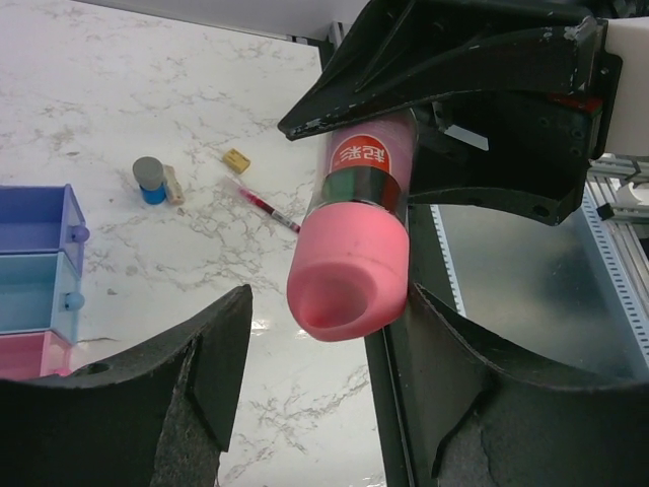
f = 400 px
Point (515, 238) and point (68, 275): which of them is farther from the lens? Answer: Point (515, 238).
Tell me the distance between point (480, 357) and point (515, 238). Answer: 67.1 centimeters.
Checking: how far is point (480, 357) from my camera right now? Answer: 8.2 centimeters.
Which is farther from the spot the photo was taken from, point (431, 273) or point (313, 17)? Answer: Point (313, 17).
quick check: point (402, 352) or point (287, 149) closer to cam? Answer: Point (402, 352).
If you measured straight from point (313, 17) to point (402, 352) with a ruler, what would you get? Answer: 62.7 centimeters.
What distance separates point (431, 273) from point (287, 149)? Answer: 28.6 centimeters.
